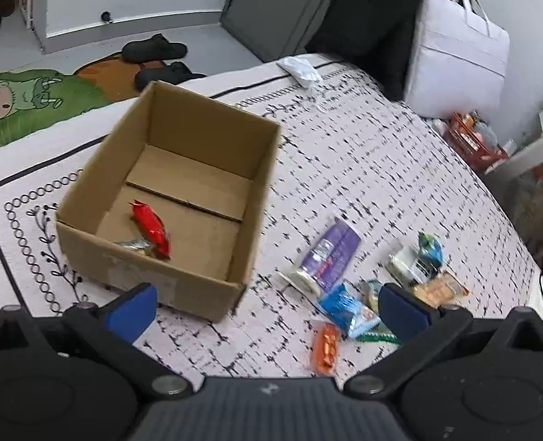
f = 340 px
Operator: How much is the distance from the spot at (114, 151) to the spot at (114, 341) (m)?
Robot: Best guess: 0.252 meters.
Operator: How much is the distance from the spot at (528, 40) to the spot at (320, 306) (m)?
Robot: Best guess: 1.010 meters.
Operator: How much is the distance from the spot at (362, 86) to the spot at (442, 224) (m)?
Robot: Best guess: 0.330 meters.
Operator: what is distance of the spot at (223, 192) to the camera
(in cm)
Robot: It's 38.2 centimeters away.
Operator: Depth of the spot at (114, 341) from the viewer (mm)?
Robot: 74 millimeters from the camera.
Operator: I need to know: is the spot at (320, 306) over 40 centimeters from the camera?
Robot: No.
